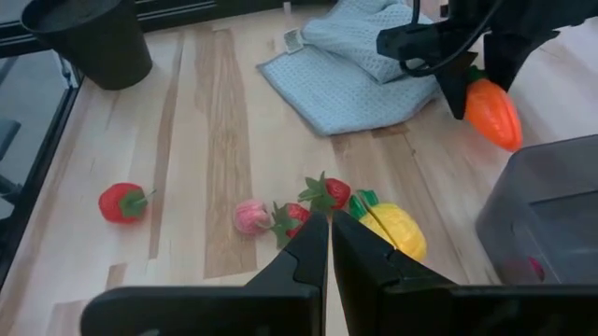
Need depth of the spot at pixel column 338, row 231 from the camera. Approximately 89 mm
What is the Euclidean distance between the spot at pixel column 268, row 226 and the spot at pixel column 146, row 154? Approximately 177 mm
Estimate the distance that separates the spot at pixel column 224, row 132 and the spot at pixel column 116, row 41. Approximately 171 mm
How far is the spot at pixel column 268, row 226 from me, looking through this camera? Approximately 265 mm
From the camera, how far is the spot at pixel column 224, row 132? Approximately 346 mm
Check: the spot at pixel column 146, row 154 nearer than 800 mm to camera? Yes
